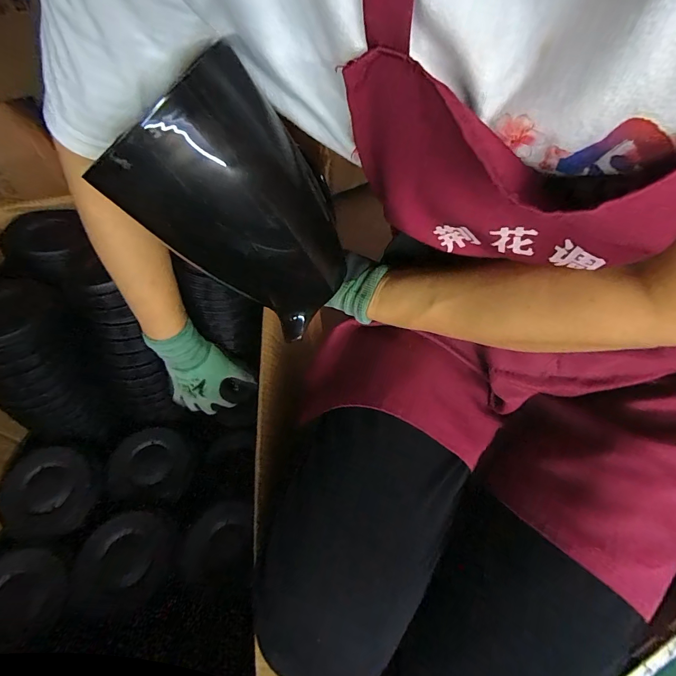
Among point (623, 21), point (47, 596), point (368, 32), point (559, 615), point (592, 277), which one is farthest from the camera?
point (47, 596)

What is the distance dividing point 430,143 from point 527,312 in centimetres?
13.2

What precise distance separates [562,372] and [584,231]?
146 mm

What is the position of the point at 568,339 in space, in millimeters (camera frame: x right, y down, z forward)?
(151, 1, 245)

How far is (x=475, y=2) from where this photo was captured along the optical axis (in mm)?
154

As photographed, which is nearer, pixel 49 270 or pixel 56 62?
pixel 56 62

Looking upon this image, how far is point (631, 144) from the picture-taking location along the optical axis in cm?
14.7

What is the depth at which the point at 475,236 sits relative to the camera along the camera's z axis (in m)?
0.253

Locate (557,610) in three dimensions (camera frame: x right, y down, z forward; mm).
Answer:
(149, 186, 256)

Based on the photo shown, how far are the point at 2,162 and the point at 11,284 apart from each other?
100.1 cm

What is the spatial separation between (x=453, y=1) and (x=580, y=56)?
0.057 metres

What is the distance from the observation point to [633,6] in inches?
4.74

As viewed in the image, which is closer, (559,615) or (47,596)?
(559,615)

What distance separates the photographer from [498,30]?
0.511 ft

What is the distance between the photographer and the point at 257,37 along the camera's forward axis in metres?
0.225

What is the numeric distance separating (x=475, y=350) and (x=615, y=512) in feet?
0.507

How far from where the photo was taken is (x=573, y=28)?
0.140m

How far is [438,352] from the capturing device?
0.347m

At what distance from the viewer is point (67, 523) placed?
0.488 m

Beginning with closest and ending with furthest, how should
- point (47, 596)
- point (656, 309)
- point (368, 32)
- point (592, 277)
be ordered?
point (368, 32), point (656, 309), point (592, 277), point (47, 596)

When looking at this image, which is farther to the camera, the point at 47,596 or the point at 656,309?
the point at 47,596

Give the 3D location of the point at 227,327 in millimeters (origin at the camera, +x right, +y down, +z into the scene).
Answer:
(-148, -15, 506)

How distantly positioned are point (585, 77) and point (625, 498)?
257 mm
